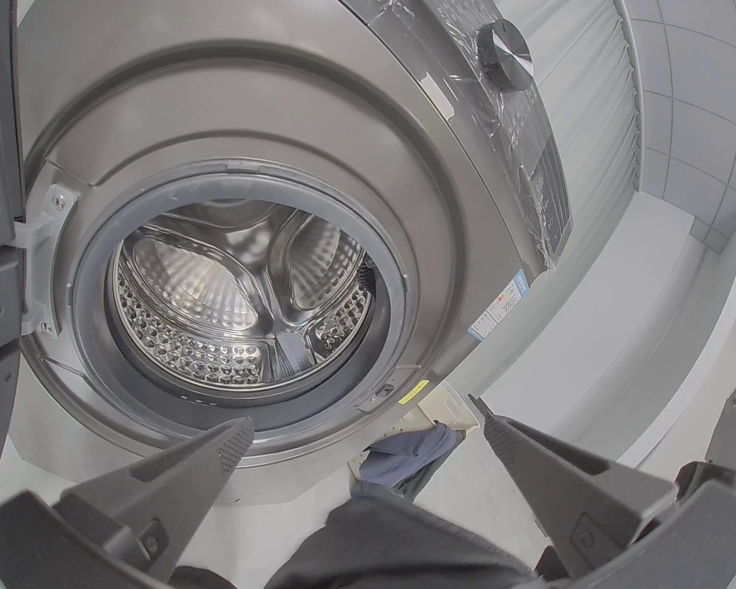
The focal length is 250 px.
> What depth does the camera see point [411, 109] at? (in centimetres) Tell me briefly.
The depth of point [411, 109] is 14.2 cm.
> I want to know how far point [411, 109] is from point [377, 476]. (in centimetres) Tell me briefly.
As the crow flies, point [411, 109] to point [377, 476] is 77.2 cm.
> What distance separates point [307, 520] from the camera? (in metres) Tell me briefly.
The distance between the lens and point [307, 520] is 0.484 m.
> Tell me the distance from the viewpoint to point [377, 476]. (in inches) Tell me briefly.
The z-distance from the camera to point [377, 476] is 23.3 in.
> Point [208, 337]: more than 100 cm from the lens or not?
nope
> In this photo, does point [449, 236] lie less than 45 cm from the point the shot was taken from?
yep
